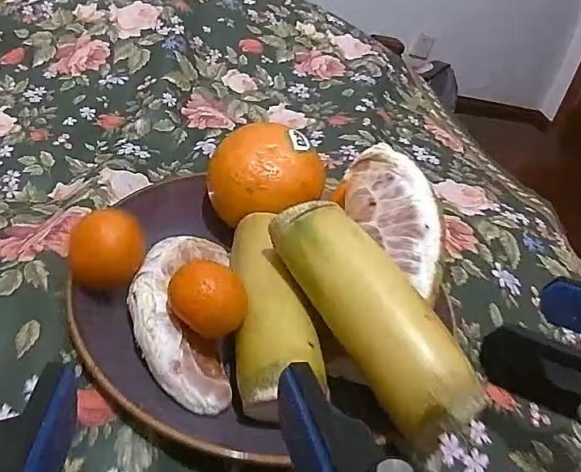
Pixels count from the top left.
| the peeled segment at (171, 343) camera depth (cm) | 19.1 |
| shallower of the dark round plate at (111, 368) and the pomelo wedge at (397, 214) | dark round plate |
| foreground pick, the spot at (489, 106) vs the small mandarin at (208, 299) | small mandarin at (208, 299) |
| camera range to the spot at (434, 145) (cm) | 47.2 |
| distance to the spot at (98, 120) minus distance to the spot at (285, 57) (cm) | -13.9 |
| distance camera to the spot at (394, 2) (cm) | 156.1 |
